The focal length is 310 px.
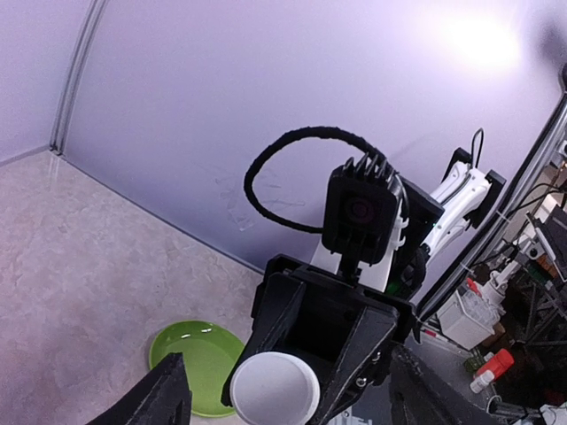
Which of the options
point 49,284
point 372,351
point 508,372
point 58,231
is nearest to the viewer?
point 372,351

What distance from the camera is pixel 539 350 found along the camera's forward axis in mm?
2290

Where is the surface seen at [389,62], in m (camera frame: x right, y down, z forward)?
(0.196, -0.282, 0.519)

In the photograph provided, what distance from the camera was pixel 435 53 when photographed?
1.629ft

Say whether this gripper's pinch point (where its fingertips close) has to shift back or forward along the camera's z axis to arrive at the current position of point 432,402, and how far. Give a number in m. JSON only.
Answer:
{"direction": "back", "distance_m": 0.033}

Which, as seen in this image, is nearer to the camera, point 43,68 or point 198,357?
point 198,357

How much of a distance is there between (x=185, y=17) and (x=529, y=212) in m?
0.843

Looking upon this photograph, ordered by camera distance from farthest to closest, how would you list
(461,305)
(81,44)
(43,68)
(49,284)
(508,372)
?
(508,372) > (461,305) > (81,44) > (43,68) > (49,284)

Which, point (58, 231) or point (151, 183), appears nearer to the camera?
point (58, 231)

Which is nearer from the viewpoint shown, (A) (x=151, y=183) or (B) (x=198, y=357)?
(B) (x=198, y=357)

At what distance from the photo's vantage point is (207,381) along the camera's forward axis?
36.1 centimetres

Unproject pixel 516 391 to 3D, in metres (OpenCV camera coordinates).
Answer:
(2.154, 1.664, 2.009)

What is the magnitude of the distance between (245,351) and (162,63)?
0.624 m

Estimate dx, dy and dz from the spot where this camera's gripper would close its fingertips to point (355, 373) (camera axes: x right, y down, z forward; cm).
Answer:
(3.1, 2.3, 3.4)

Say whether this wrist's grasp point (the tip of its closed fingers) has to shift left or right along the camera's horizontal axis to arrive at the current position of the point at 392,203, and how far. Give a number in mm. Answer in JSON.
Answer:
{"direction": "right", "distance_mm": 48}

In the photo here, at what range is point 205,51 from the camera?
0.555m

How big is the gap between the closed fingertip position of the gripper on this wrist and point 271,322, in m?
0.056

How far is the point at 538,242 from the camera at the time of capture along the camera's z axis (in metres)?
0.630

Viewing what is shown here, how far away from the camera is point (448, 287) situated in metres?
0.657

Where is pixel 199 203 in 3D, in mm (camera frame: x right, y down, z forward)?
(-189, -22, 681)

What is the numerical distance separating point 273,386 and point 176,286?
43.5 cm

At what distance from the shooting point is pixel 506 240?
60.5 cm

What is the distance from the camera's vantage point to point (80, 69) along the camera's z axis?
22.89 inches

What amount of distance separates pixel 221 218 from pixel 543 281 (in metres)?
3.866

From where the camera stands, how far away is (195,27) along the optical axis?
53.6cm

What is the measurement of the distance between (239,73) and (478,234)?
0.621 m

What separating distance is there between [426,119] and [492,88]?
0.538ft
